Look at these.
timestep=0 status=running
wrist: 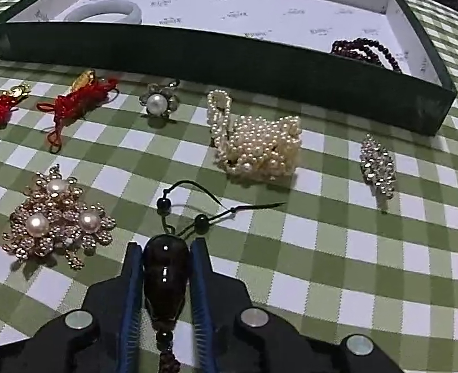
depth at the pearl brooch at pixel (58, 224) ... 12.4 cm.
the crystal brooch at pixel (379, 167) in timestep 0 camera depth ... 16.0 cm.
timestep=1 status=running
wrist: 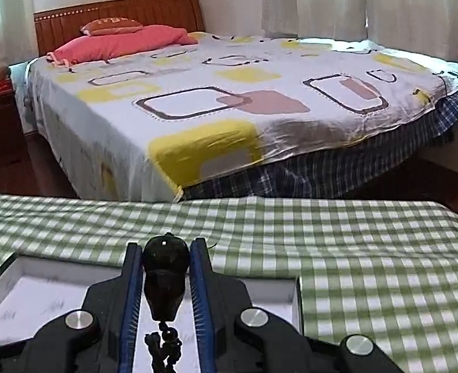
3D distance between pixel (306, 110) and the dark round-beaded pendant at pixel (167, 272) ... 72.7 cm.
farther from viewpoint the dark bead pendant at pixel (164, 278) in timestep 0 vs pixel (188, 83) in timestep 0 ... Pixel (188, 83) in timestep 0.
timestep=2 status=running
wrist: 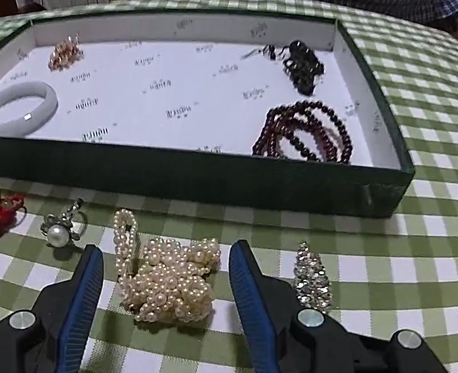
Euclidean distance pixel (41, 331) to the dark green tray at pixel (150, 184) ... 11.1 cm.
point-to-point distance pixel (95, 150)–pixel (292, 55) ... 20.7 cm.
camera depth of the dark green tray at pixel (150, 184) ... 17.4 cm.
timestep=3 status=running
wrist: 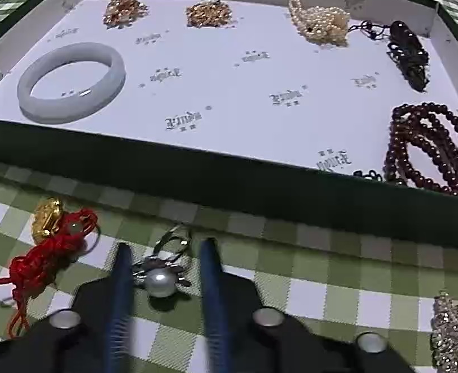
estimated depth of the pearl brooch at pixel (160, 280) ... 11.2 cm.
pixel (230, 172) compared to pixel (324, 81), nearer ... Pixel (230, 172).
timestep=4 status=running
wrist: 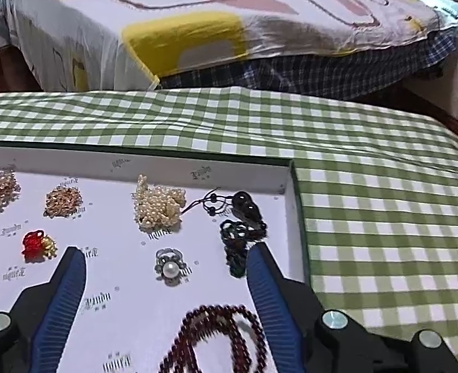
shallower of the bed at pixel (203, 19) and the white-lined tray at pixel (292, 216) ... The white-lined tray.
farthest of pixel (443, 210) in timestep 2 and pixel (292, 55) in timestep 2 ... Pixel (292, 55) in timestep 2.
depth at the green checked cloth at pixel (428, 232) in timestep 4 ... 28.1 cm.
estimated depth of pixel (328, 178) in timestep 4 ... 32.0 cm.
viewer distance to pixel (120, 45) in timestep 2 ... 31.3 cm.
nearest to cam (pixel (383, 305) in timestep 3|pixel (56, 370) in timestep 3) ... Pixel (56, 370) in timestep 3.
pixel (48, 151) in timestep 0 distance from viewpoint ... 16.1 cm.
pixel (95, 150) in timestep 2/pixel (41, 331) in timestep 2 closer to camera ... Pixel (41, 331) in timestep 2.
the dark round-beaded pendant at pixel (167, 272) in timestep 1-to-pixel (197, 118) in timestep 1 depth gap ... 56.6 cm.
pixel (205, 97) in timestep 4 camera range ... 46.4 cm.
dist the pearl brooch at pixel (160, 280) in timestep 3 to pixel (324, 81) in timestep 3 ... 15.1 cm.
